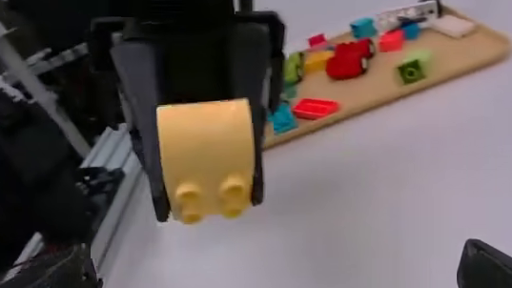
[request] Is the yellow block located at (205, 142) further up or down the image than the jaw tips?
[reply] Up.
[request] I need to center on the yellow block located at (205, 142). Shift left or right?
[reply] Left.
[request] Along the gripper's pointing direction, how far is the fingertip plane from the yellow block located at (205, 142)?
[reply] 4 cm.
